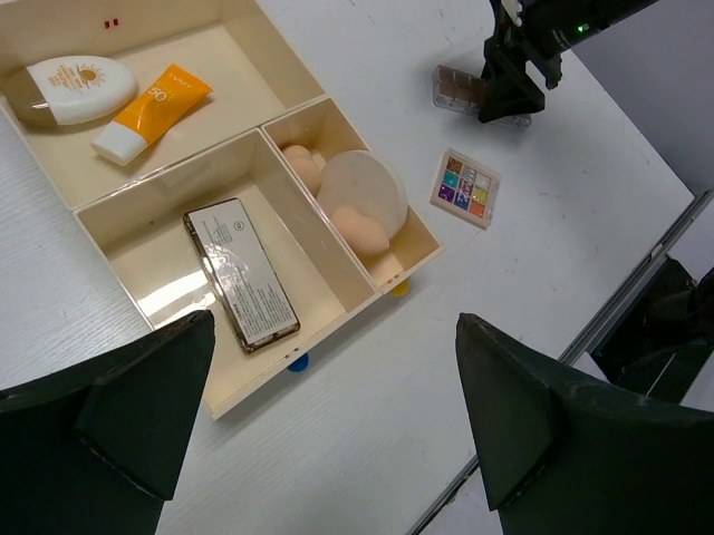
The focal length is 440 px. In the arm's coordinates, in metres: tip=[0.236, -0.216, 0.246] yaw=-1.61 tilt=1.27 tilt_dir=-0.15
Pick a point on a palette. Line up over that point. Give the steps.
Palette: at (464, 192)
Spot straight below the gripper: (263, 377)
Gap right in the picture ~ 0.212 m
Gap up in the picture ~ 0.214 m
Picture right, in the arm's axes = (cos(yaw), sin(yaw)) = (cos(-1.61), sin(-1.61)) = (-0.039, -0.999)
Picture up, in the arm's axes = (-sin(yaw), cos(yaw)) = (0.999, -0.039)
Move = gap right * picture right + gap up * picture up = 0.212 * (-0.039, -0.999) + 0.214 * (0.999, -0.039) = (0.206, -0.220) m
New position = tip + move = (0.236, -0.216) + (0.206, -0.220) = (0.442, -0.436) m
Distance to move = sqrt(0.206**2 + (-0.220)**2) = 0.301 m
Already lined up (within 0.02 m)? 0.301 >= 0.02, so no
